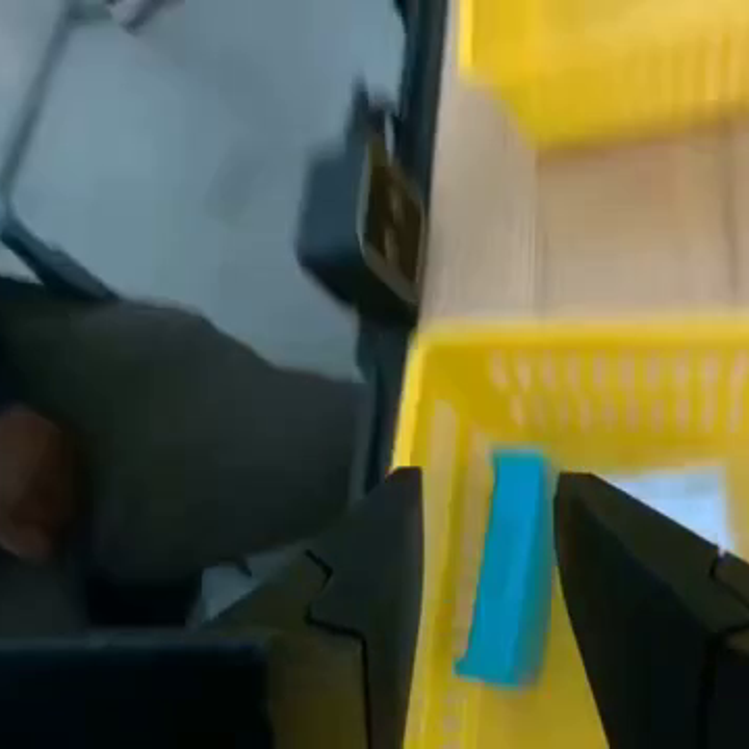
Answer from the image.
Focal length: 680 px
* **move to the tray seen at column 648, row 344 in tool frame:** right 4 centimetres, then up 1 centimetre, then forward 6 centimetres
